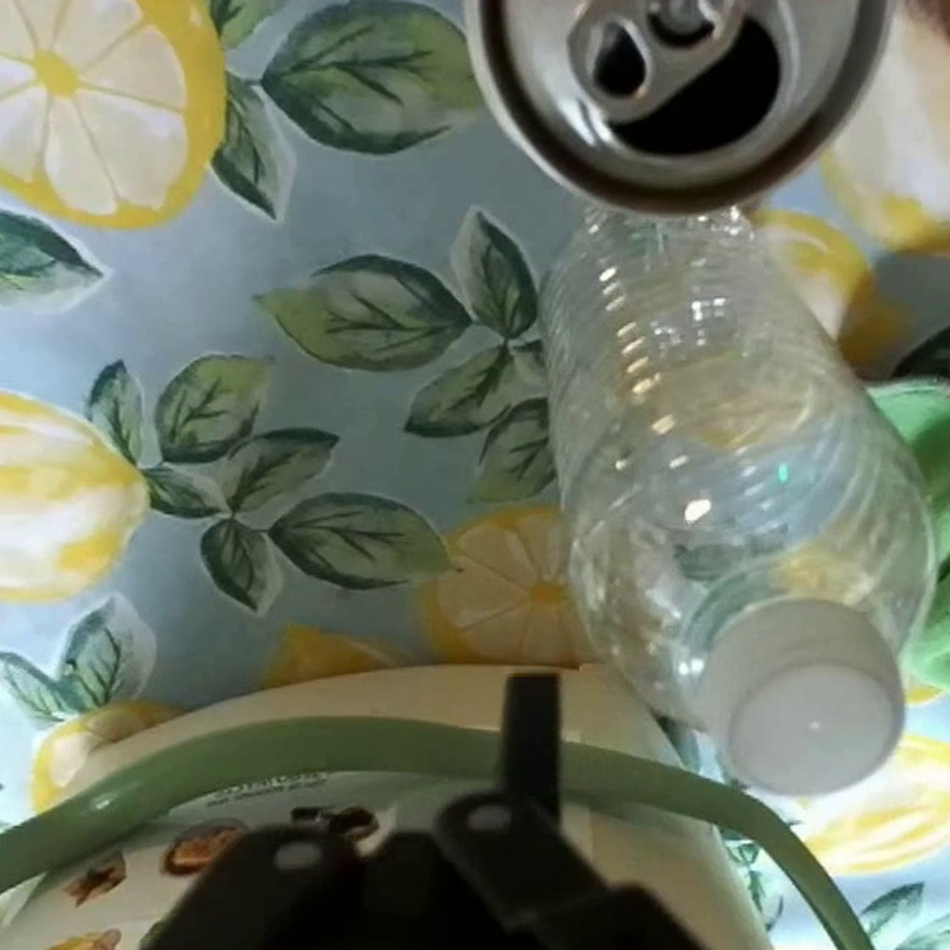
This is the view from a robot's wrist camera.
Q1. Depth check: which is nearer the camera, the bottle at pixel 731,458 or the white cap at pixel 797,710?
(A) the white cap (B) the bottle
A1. (A) the white cap

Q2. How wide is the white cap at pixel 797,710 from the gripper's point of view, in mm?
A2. 28 mm

